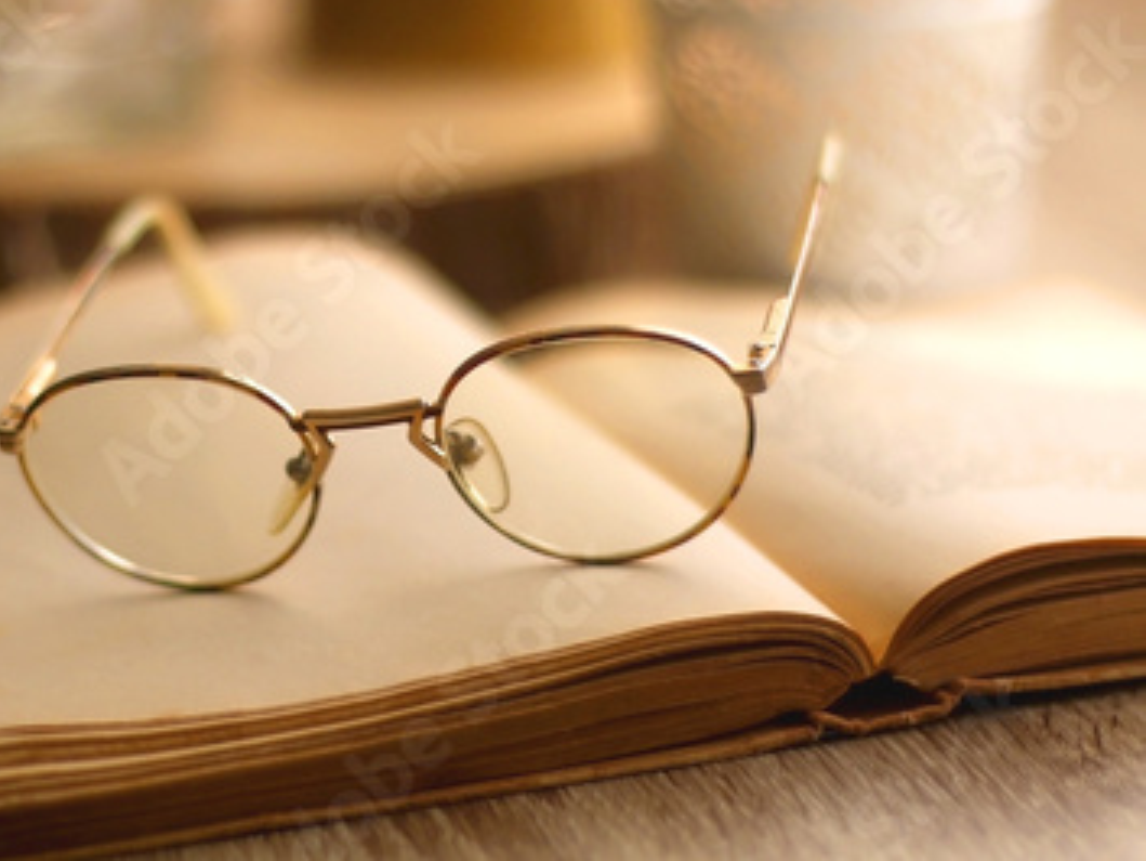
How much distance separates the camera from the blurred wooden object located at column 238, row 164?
78.7 centimetres
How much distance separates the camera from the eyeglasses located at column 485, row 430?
52.8 centimetres
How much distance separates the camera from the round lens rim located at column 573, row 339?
51.4 centimetres
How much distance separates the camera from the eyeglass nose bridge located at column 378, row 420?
52.3 centimetres
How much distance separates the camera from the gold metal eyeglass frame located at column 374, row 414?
52.3 centimetres
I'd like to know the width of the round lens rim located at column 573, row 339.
5.3 centimetres
